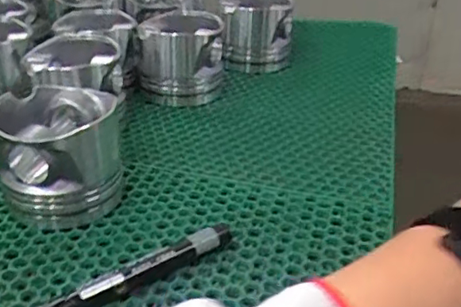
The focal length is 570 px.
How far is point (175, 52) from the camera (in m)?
0.551
